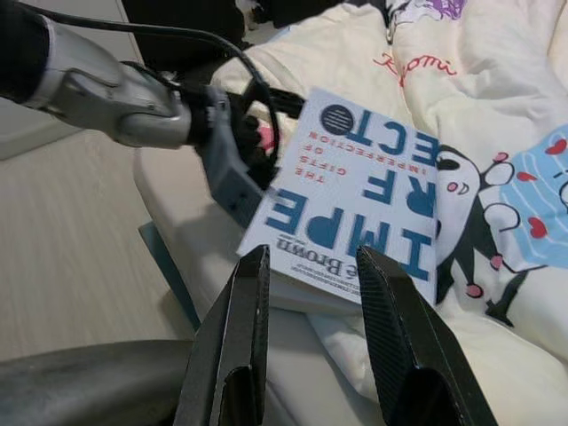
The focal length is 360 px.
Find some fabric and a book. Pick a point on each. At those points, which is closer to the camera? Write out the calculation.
Fabric: pixel (470, 73), depth ≈ 41.9 cm
Book: pixel (353, 185), depth ≈ 27.9 cm
Compare the depths: 27.9 < 41.9
Closer: book
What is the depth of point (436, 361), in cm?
6.7
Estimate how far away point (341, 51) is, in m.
0.48
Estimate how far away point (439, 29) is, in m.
0.47
